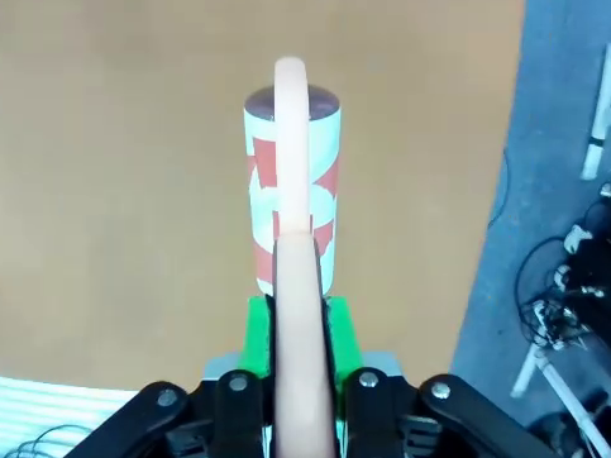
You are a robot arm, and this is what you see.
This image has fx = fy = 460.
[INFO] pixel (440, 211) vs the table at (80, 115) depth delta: 0.078 m
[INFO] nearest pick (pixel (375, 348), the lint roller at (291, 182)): the lint roller at (291, 182)
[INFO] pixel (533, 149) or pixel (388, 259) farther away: pixel (533, 149)
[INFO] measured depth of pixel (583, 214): 1.473 m
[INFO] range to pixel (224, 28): 0.378 m
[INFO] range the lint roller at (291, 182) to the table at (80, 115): 0.323 m
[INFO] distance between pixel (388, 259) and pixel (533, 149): 1.121 m
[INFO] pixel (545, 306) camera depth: 1.611 m
